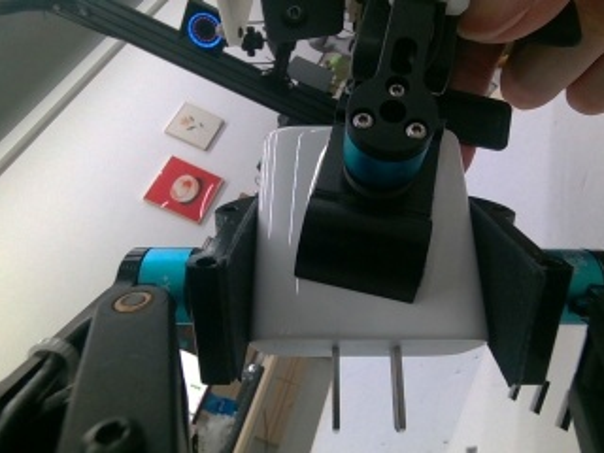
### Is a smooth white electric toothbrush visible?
No

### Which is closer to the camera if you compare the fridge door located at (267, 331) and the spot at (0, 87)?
Fridge door not visible

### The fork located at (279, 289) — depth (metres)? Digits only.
Not in frame

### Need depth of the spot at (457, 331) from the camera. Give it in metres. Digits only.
0.08

